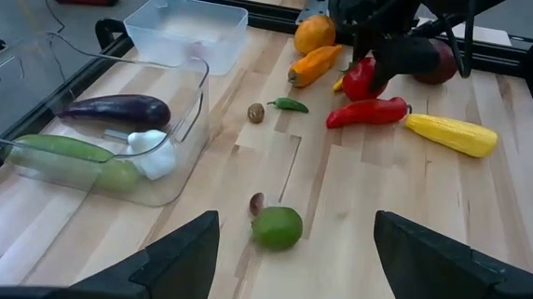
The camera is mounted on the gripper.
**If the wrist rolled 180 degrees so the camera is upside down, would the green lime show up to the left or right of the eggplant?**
left

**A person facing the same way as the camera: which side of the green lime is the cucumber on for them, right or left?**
left

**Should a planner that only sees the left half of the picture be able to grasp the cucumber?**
yes

